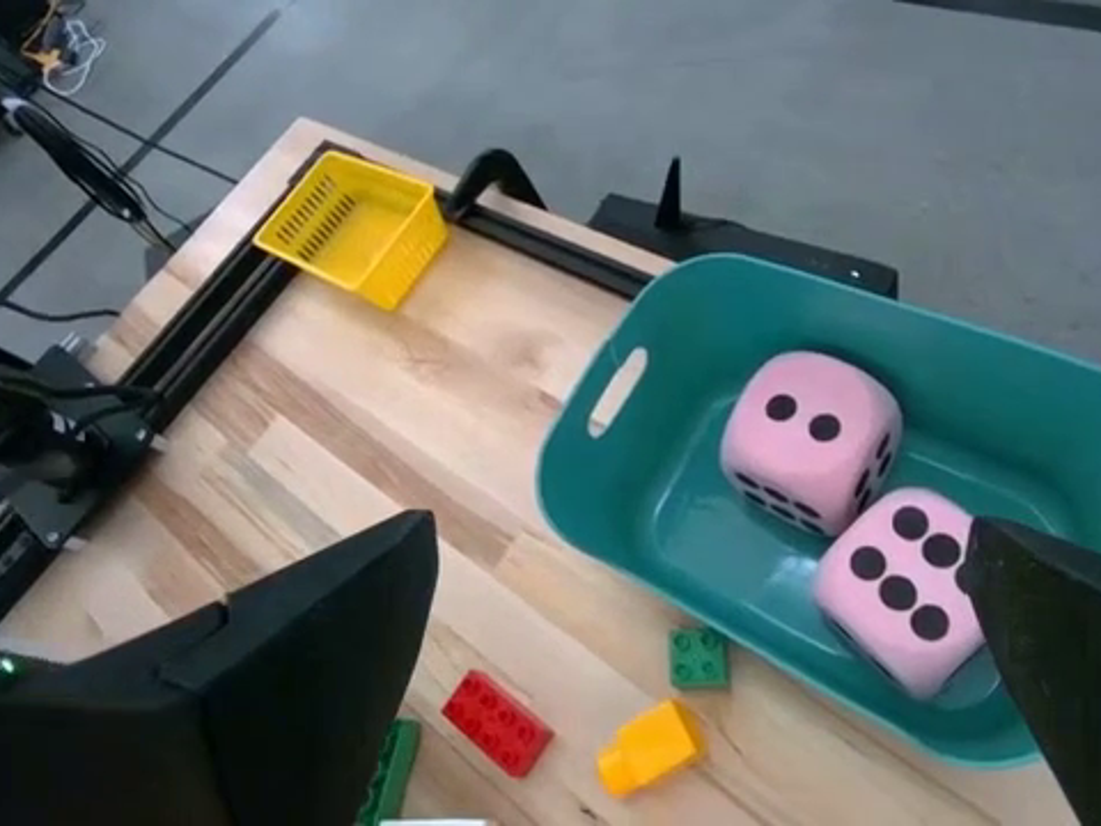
Input: Given the small yellow block at <652, 749>, is the pink die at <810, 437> down or up from it in the picture?
Output: up
Input: In this gripper camera view, is the small yellow block at <652, 749> too wide to fit between fingers that open to 2 cm? (Y/N)
Output: Y
Input: For the small yellow block at <652, 749> to reach the location of the teal tub at <1040, 439>, what distances along the camera's left/right, up/down and forward/back are needed? Measure in centimetres.
Output: 20.6 to the right, 17.0 up and 1.2 back
Input: in the frame, does the teal tub at <1040, 439> sit left or right of the pink die?
Output: right
